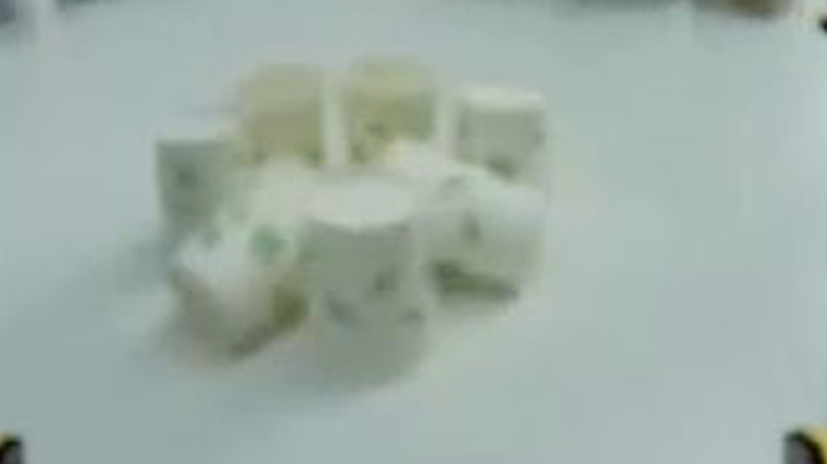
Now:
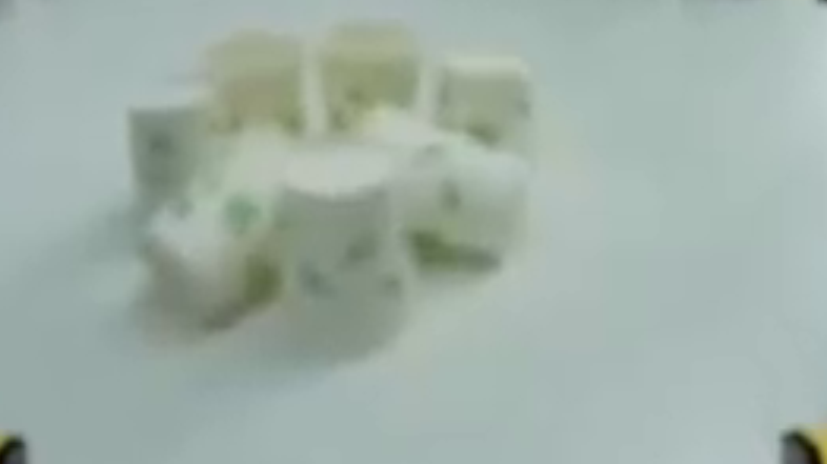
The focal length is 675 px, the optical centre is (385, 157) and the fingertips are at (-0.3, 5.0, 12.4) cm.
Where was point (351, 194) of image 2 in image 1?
[375, 228]
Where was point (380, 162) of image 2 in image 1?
[403, 196]
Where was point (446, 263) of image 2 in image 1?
[466, 292]
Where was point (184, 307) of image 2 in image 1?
[211, 334]
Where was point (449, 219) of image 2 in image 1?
[470, 250]
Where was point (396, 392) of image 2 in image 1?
[417, 418]
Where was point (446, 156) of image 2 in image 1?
[467, 189]
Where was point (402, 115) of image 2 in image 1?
[421, 148]
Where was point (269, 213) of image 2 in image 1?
[295, 244]
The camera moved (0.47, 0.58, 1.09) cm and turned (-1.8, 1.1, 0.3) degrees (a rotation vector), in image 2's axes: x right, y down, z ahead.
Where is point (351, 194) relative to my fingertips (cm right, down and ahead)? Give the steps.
Match in image 1: (375, 228)
Lens distortion: too large to triangulate
Estimated depth ≈ 26.8 cm
Right of the camera = (x - centre x) × depth / focal length = (351 - 385) × 26.8 / 675 = -1.3 cm
Down from the camera = (y - centre y) × depth / focal length = (194 - 157) × 26.8 / 675 = 1.5 cm
From the fingertips = (right, down, depth) - fingertips = (-1.3, 1.5, 26.8) - (-0.3, 5.0, 12.4) = (-1.0, -3.5, 14.4) cm
Between the fingers? no
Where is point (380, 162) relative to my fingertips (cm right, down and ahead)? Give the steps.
Match in image 1: (403, 196)
Lens distortion: too large to triangulate
Estimated depth ≈ 29.0 cm
Right of the camera = (x - centre x) × depth / focal length = (380 - 385) × 29.0 / 675 = -0.2 cm
Down from the camera = (y - centre y) × depth / focal length = (162 - 157) × 29.0 / 675 = 0.2 cm
From the fingertips = (right, down, depth) - fingertips = (-0.2, 0.2, 29.0) - (-0.3, 5.0, 12.4) = (0.1, -4.8, 16.6) cm
Between the fingers? no
